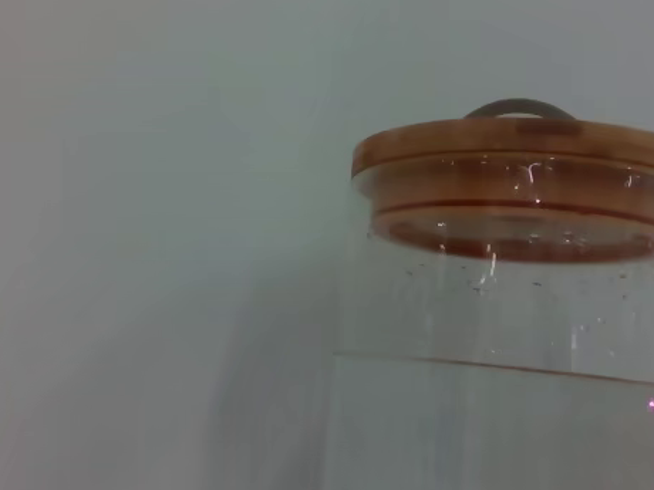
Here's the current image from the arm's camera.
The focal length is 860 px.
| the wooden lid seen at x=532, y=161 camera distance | 0.311 m |
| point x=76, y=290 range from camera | 0.447 m |
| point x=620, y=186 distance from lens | 0.313 m |
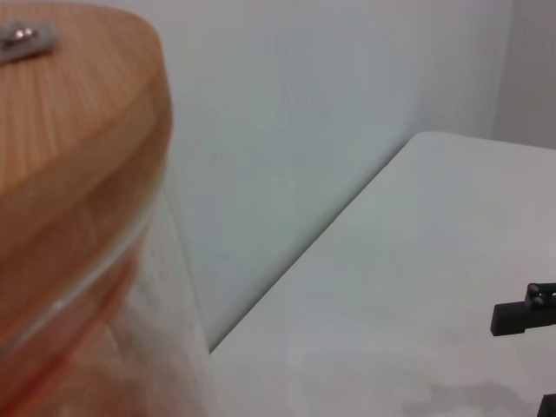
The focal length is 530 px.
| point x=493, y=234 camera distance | 0.552 m |
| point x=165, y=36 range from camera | 0.326 m |
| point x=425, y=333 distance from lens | 0.443 m |
